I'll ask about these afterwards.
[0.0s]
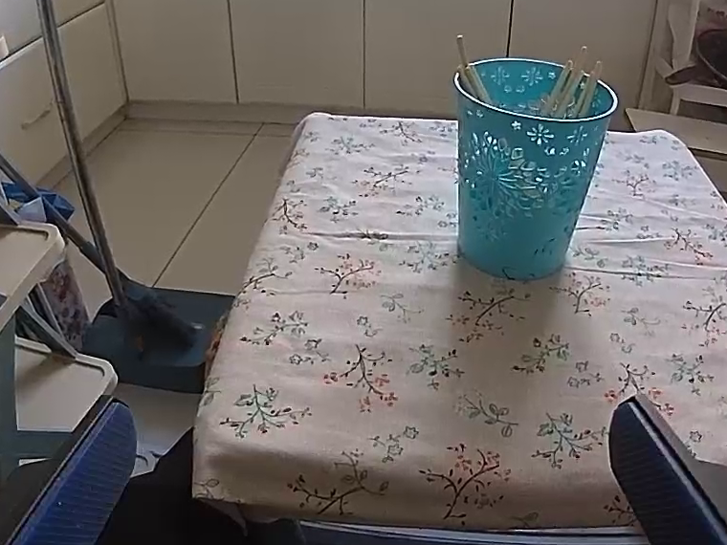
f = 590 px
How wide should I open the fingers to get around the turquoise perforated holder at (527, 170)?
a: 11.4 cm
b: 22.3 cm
a: 11.4 cm

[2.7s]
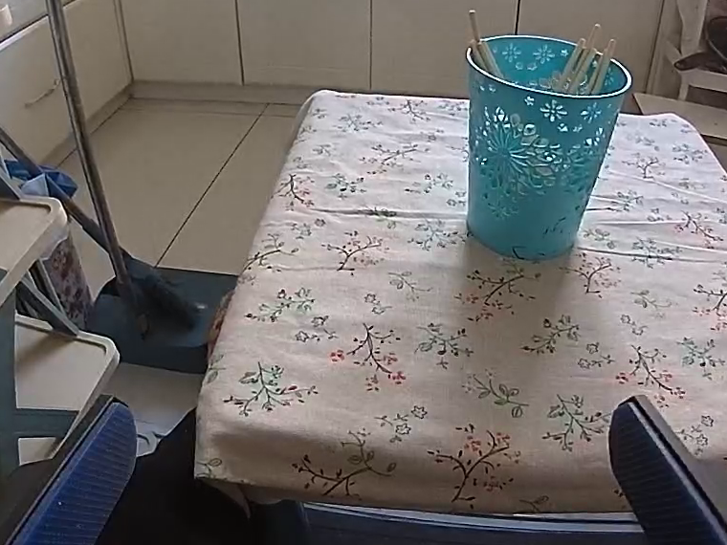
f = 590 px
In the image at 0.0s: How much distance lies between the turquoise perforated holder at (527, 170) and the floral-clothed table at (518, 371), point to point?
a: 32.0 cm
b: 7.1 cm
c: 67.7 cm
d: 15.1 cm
d: 15.1 cm

